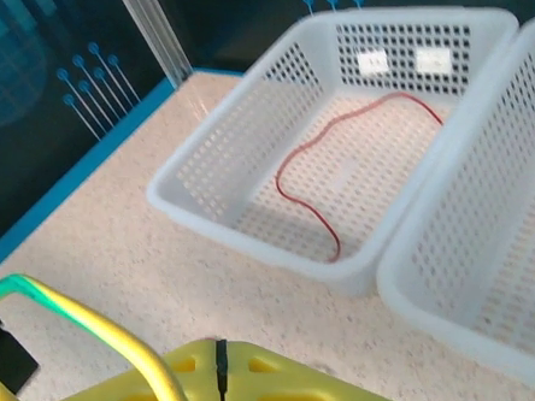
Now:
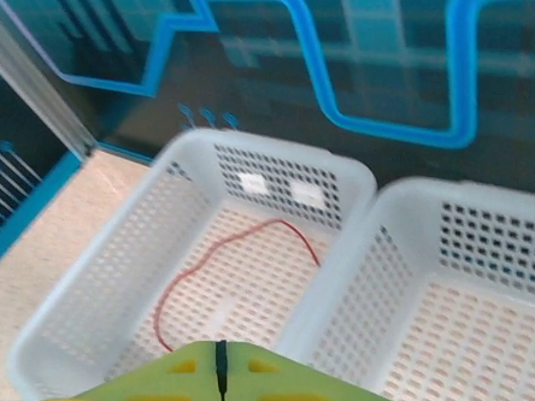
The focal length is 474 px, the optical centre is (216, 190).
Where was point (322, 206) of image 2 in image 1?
[448, 70]
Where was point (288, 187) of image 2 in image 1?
[412, 57]
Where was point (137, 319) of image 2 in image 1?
[256, 187]
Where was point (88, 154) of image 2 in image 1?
[184, 79]
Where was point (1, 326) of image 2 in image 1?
[111, 208]
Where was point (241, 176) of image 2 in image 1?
[360, 57]
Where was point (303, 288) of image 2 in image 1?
[427, 145]
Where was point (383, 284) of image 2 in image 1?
[526, 115]
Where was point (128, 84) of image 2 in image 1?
out of view
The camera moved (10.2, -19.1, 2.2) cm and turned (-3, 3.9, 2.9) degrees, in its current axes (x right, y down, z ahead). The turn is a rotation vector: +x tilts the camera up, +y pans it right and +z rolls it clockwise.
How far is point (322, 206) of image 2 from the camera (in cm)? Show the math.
In image 1: (448, 70)
Lens distortion: small
Corrected for the turn = (448, 70) rotated by (3, -3.9, -2.9) degrees = (406, 37)
Disparity in y = 37 - 206 = -169 px
Pixels from centre = 37 - 190 = -153 px
Depth = (focal length · move down - pixels from centre · move ahead) / disparity = (474 · (-19.1) - (-153) · 2.2) / (-169) = (-9053.4 - (-336.6)) / (-169) = -8716.8 / (-169) = 51.6 cm
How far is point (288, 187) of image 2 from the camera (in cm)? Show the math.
In image 1: (412, 57)
Lens distortion: small
Corrected for the turn = (412, 57) rotated by (3, -3.9, -2.9) degrees = (371, 25)
Disparity in y = 25 - 187 = -162 px
Pixels from centre = 25 - 190 = -165 px
Depth = (focal length · move down - pixels from centre · move ahead) / disparity = (474 · (-19.1) - (-165) · 2.2) / (-162) = (-9053.4 - (-363)) / (-162) = -8690.4 / (-162) = 53.6 cm
